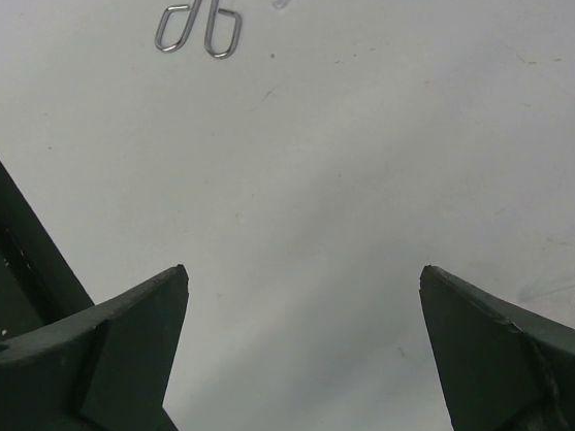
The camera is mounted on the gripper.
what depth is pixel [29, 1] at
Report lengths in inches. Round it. 17 in
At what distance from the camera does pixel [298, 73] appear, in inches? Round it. 14 in
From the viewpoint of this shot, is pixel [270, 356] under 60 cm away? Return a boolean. True
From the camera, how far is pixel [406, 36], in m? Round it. 0.34 m
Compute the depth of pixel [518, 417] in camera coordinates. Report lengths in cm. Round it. 8 cm
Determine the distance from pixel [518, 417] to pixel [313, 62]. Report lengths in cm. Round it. 32 cm
